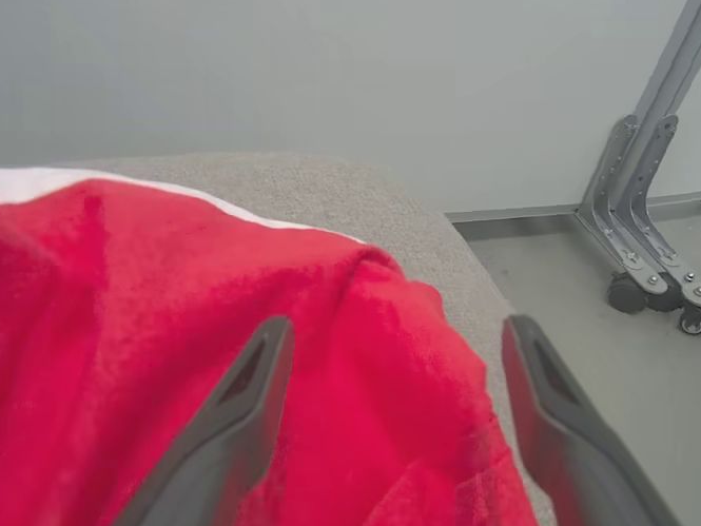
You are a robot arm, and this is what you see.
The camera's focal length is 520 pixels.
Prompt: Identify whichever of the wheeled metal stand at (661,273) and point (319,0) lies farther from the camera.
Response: The wheeled metal stand at (661,273)

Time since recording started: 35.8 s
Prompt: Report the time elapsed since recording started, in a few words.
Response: 35.8 seconds

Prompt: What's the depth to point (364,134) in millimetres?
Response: Approximately 693 millimetres

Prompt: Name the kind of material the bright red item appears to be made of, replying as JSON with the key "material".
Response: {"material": "fabric"}

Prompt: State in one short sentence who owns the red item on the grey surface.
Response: The photo can't tell me who owns the red item.

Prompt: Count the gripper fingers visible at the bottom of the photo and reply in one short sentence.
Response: There are two gripper fingers visible.

